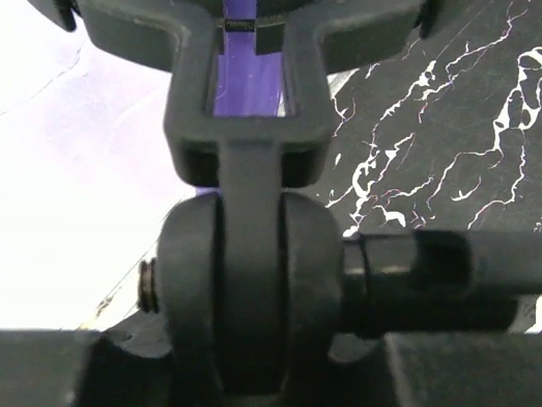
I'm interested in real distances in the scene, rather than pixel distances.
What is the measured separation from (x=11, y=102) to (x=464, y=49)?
0.329 m

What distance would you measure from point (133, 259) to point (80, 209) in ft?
0.314

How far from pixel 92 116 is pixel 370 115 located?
0.206m

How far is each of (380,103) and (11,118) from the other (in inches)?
10.20

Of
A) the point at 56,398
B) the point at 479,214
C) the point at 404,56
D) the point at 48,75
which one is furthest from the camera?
the point at 404,56

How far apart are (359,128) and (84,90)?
20.2 cm

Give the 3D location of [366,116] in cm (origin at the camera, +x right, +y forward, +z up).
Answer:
(7.5, 35.4, 6.8)

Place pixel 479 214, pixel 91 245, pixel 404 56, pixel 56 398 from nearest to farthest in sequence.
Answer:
pixel 56 398, pixel 479 214, pixel 91 245, pixel 404 56

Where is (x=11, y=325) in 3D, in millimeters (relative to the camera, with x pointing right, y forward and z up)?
(-188, 319, -88)

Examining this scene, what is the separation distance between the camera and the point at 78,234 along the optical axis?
314mm

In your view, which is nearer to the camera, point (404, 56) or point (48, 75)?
point (48, 75)

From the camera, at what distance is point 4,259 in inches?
10.78

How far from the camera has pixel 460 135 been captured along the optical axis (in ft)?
1.101

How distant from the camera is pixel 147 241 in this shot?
386 millimetres

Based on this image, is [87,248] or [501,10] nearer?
[87,248]

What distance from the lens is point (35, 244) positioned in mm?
288

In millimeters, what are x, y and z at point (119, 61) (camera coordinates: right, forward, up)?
(-87, 253, 81)

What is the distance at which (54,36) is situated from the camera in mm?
214

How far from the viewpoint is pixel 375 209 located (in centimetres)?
32.4

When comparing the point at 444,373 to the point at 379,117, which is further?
the point at 379,117

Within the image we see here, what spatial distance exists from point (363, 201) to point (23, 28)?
0.234 meters

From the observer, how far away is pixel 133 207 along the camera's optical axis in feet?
1.128

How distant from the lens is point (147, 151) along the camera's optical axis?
318mm
